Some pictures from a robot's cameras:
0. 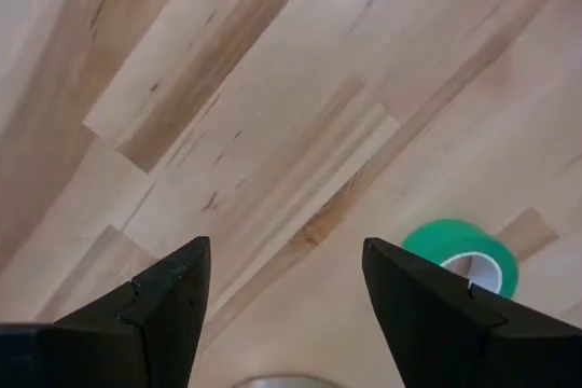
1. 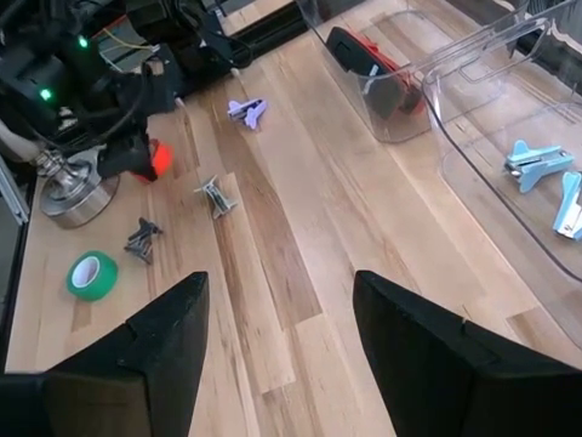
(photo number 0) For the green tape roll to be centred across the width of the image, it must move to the left.
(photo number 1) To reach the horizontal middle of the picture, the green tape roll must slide right.
